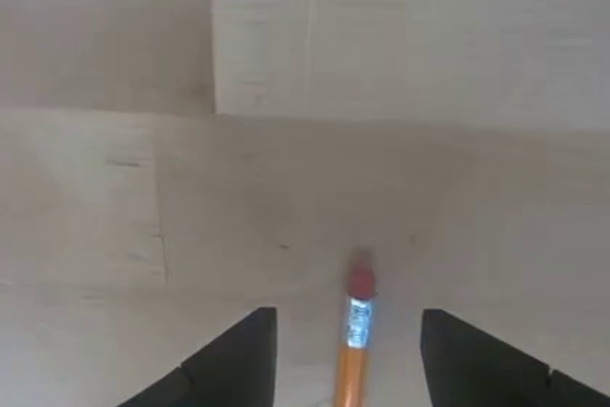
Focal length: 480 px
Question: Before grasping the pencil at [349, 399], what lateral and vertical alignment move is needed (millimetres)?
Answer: 1 mm left and 26 mm down.

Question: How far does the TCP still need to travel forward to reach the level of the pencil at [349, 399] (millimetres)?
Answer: Around 6 mm.

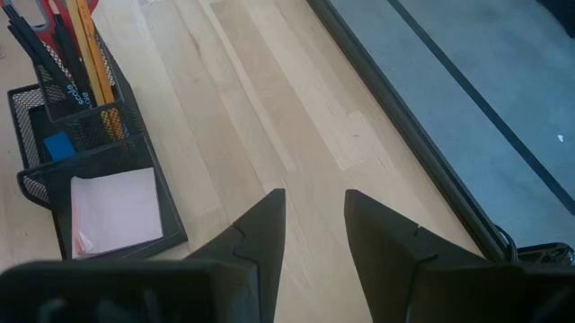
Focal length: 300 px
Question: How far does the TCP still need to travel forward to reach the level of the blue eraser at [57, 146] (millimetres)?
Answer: Around 169 mm.

